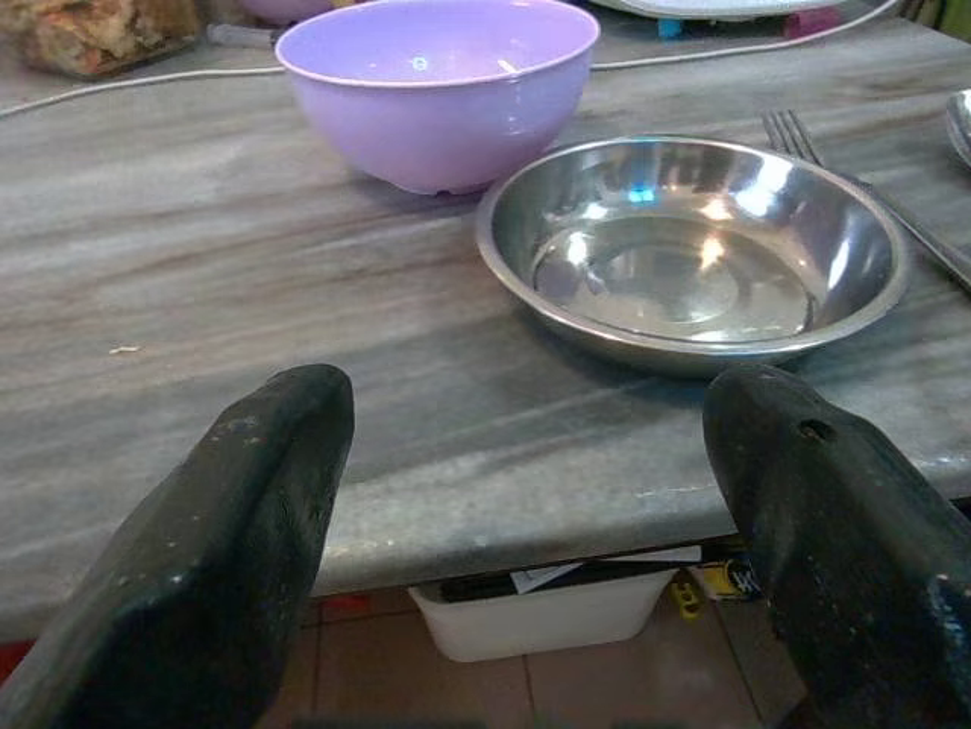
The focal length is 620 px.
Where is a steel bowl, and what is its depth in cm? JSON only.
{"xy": [691, 251], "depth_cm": 24.0}
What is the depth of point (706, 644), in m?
0.829
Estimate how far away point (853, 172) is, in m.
0.291
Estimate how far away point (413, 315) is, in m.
0.225
